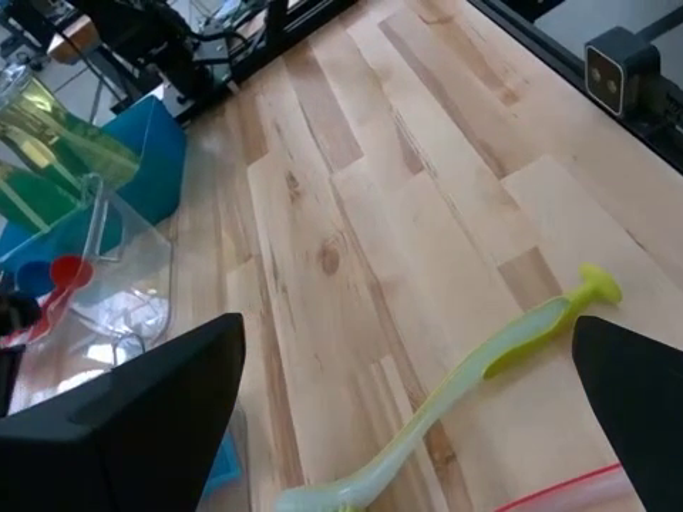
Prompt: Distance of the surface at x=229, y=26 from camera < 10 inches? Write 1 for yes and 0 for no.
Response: 0

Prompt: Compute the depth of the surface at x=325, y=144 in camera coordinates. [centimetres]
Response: Estimated at 51.0 centimetres.

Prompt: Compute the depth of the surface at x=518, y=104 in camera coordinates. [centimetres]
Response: That's 39.5 centimetres.

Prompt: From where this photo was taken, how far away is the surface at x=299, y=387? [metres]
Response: 0.352 metres.

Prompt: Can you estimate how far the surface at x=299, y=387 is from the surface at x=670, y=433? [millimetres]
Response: I'd say 301 millimetres.

